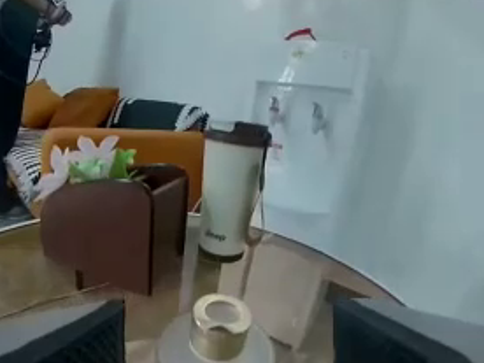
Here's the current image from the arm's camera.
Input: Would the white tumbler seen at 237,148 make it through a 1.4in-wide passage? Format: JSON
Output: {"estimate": false}
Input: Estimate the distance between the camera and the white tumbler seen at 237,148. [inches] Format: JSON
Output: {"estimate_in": 12.1}
